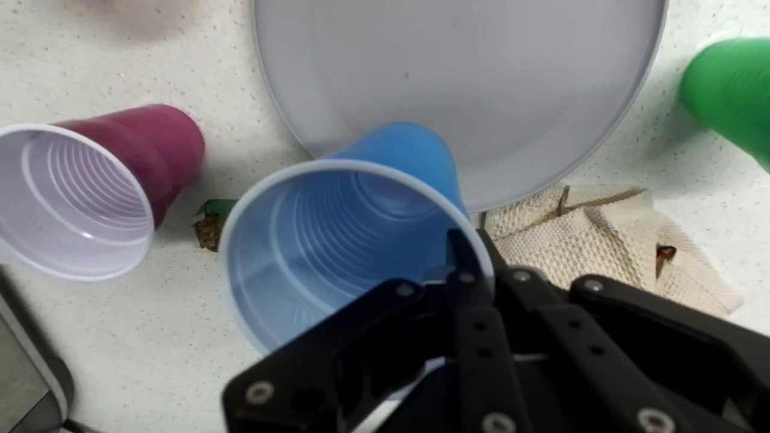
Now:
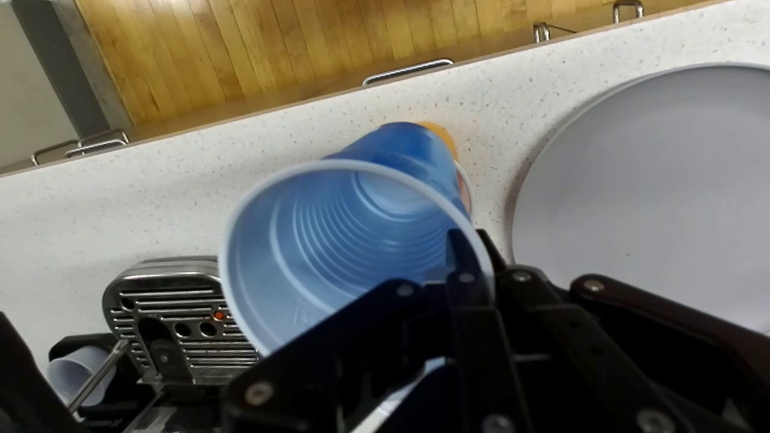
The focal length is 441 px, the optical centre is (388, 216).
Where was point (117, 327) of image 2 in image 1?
out of view
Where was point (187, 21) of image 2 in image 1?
out of view
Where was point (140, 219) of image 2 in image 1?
out of view
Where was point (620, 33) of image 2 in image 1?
out of view
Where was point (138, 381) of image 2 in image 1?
out of view
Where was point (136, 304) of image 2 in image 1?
out of view
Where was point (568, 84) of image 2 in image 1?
out of view
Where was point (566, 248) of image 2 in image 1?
[350, 41]
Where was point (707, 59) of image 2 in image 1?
out of view
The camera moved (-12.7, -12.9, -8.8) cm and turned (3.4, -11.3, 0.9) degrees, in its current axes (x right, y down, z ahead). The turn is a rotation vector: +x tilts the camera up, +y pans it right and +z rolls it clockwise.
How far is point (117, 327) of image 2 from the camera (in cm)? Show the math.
In image 1: out of view, so can't triangulate
Depth by eye: about 48.3 cm
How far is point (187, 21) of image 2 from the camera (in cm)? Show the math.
In image 1: out of view, so can't triangulate
Depth by eye: about 122.9 cm
